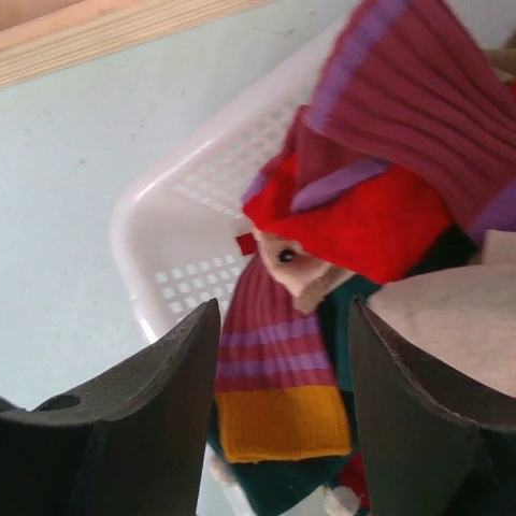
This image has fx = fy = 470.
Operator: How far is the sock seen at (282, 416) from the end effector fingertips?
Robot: 13.1 cm
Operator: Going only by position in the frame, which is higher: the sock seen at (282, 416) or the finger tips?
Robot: the finger tips
